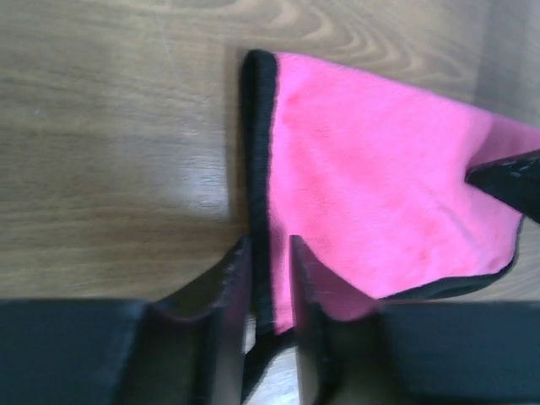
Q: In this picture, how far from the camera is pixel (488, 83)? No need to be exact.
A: I'd estimate 25 cm.
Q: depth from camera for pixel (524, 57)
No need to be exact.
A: Looks like 28 cm.
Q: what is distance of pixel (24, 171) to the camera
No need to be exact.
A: That's 10 cm.
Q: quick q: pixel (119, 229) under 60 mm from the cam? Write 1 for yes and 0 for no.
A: 0
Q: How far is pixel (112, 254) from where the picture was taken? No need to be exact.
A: Its depth is about 12 cm.
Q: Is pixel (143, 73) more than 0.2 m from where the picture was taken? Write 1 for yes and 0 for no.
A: 0
